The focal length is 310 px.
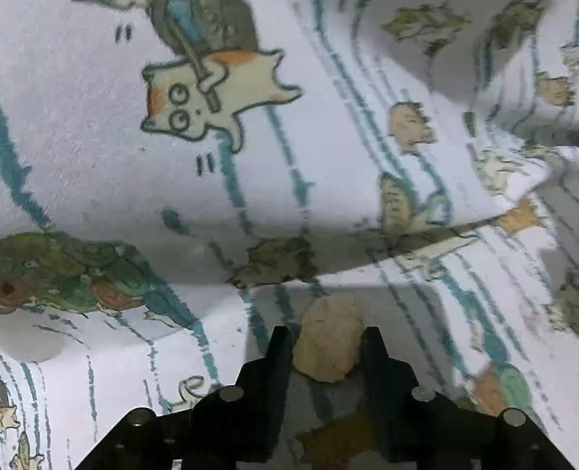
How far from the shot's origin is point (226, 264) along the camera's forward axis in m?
0.128

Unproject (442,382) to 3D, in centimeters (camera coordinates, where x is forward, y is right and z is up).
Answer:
(10.6, 6.3, -6.1)

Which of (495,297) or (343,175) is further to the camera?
(495,297)

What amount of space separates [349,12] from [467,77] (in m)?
0.085

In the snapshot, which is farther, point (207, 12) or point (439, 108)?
point (439, 108)

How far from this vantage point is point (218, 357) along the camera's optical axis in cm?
13.2

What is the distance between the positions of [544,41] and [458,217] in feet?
0.474

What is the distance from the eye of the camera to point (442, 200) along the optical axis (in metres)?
0.110

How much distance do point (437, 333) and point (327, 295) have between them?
54 mm

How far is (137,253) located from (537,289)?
7.18 inches

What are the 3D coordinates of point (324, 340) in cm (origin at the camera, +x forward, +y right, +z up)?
(12.5, 1.5, -4.5)

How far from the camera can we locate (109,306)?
0.112 meters

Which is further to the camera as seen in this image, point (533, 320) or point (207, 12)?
point (533, 320)

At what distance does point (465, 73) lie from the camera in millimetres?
130

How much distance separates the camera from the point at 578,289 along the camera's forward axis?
0.111 metres

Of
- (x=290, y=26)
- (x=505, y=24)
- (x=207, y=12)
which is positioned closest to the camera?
(x=207, y=12)

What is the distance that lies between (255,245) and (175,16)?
95 millimetres

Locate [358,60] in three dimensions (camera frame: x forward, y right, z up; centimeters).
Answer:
(10.2, 2.4, 6.7)

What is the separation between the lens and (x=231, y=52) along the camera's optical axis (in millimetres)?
57

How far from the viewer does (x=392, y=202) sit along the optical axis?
0.314 ft

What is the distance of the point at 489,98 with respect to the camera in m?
0.141

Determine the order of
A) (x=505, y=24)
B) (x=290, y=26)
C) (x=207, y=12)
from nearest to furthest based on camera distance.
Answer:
1. (x=207, y=12)
2. (x=290, y=26)
3. (x=505, y=24)

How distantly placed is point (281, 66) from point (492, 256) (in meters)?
0.140
